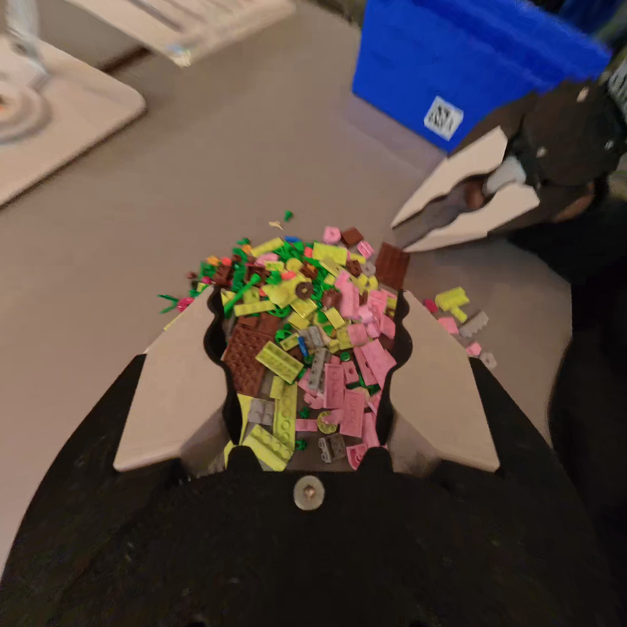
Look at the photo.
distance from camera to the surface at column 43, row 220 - 21.5 centimetres
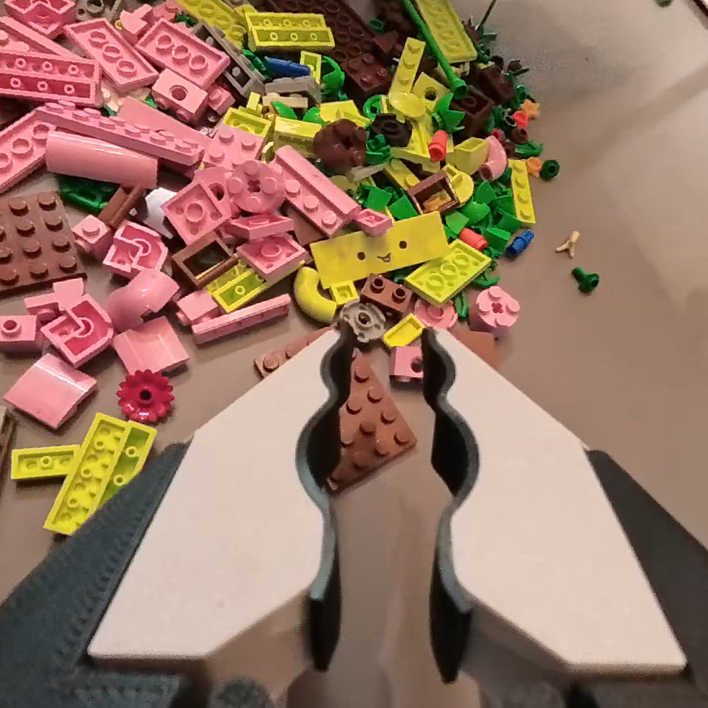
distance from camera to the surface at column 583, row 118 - 27.1 centimetres
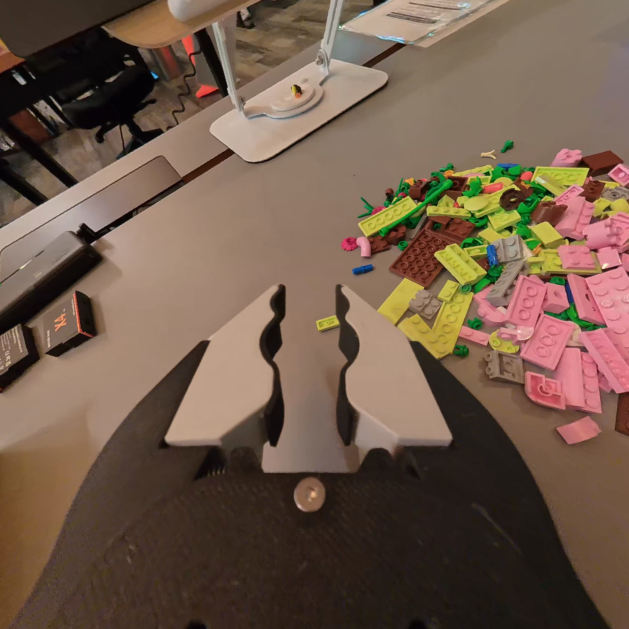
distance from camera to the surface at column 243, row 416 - 6.8 centimetres
